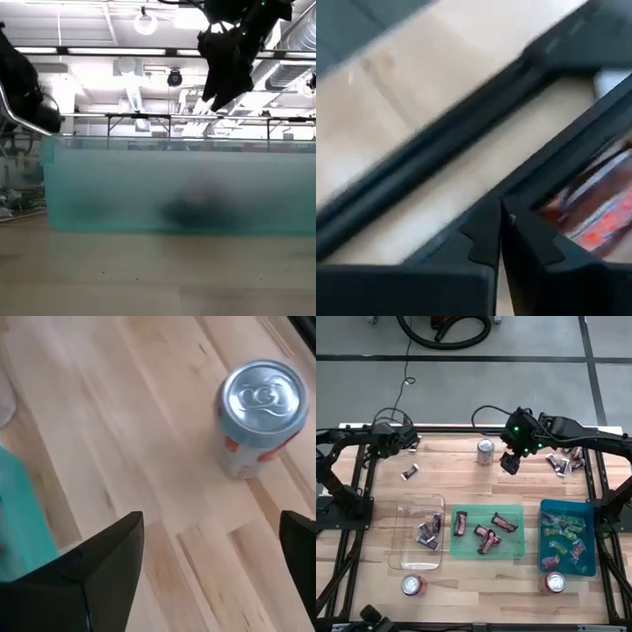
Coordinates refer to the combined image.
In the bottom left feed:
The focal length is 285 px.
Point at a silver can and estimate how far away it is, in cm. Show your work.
Pixel: (262, 416)
Edges: (222, 445), (295, 372)
Apparent size = √((295 − 222)² + (445 − 372)²) = 103 px
Real size ≈ 7.0 cm
Distance from the camera = focal length × real size / apparent size = 285 × 7.0 / 103 = 19.4 cm
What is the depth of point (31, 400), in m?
0.33
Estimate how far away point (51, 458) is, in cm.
31.5
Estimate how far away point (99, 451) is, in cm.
31.4
